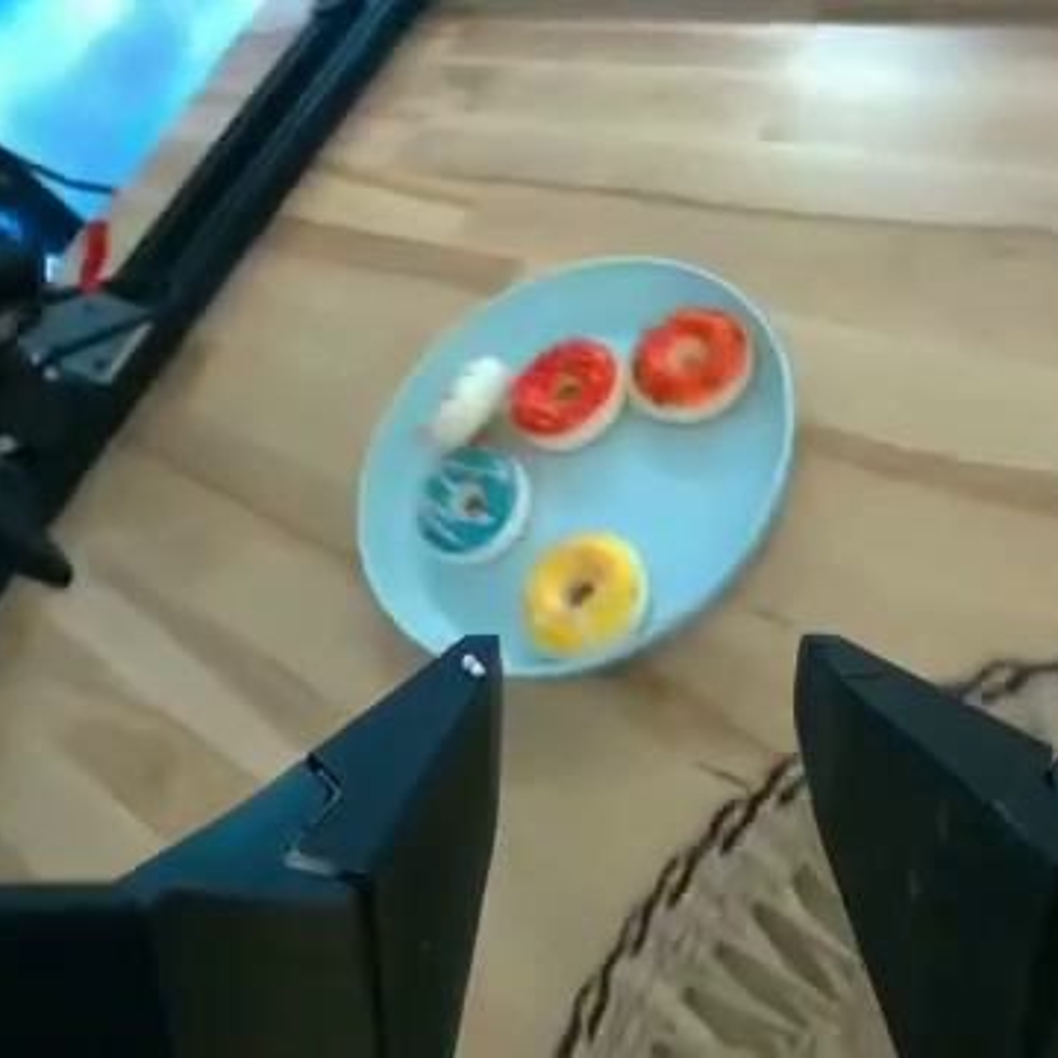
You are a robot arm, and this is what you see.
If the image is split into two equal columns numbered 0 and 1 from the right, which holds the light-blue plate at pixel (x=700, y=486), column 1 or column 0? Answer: Column 0
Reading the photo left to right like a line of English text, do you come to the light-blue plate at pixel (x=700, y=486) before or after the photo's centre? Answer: After
